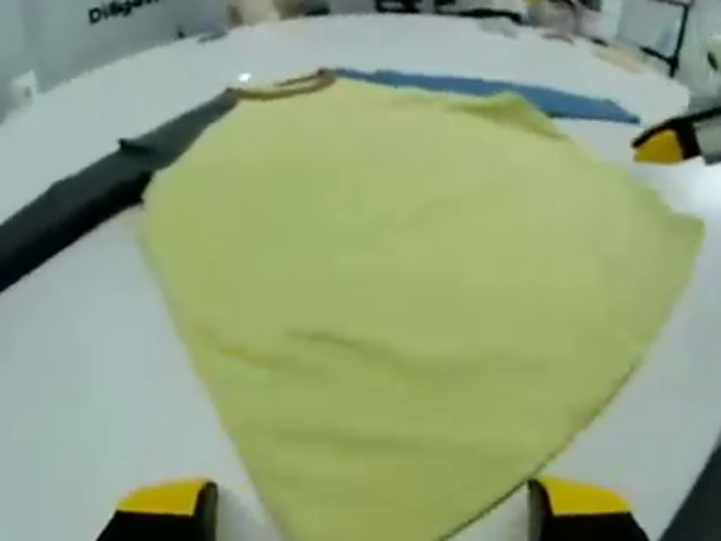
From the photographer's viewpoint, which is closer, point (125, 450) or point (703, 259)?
point (125, 450)

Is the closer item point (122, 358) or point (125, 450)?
point (125, 450)

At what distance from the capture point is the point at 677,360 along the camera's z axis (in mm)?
148

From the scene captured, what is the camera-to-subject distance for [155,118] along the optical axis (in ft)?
1.257

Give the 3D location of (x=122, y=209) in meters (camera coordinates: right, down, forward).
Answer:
(-0.174, -0.049, 0.246)

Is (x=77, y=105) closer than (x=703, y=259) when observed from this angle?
No

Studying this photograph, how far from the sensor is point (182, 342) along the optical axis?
0.163 meters

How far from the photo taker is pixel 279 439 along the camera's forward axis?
5.18 inches

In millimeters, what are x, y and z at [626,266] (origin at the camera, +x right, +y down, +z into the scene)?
(159, -7, 196)

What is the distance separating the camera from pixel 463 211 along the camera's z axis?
0.228 m

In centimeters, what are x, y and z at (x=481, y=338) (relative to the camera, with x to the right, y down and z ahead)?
(5.3, 2.9, 16.2)

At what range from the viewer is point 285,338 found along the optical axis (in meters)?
0.164

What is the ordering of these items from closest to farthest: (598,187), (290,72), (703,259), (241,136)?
(703,259)
(598,187)
(241,136)
(290,72)

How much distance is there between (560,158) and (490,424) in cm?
24.8

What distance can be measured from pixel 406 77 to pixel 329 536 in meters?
0.453

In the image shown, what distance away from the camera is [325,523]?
109mm

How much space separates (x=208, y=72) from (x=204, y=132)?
0.920 ft

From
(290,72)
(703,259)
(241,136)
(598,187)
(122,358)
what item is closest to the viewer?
(122,358)

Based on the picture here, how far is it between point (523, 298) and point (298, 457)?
0.127 m

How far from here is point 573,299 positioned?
6.98 inches

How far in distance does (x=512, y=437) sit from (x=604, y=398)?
49 mm

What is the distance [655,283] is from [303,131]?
28.2 cm

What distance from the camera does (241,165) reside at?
10.62 inches
